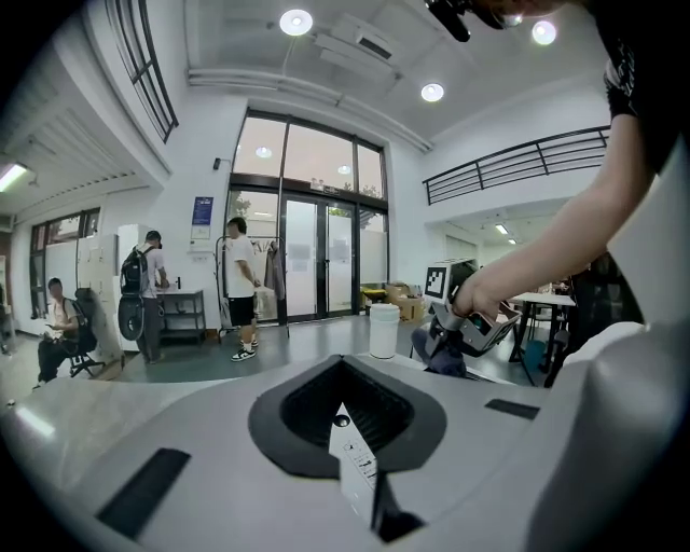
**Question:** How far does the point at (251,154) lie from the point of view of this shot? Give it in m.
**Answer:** 2.391 m

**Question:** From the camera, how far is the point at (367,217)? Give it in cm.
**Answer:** 357.7 cm

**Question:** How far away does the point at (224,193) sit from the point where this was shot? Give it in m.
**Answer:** 2.107 m

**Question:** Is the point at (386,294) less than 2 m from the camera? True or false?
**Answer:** false

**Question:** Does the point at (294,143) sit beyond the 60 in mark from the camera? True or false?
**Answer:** true

